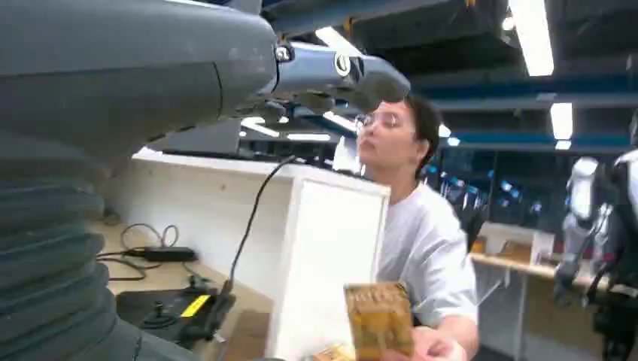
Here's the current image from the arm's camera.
Measured from the camera, the point at (630,222) sits behind the point at (189,336) by 1.12 m.
The distance from the camera to the point at (630,231) is 1.47 m.
Looking at the point at (575,219) and the point at (154,325), the one further back is the point at (575,219).
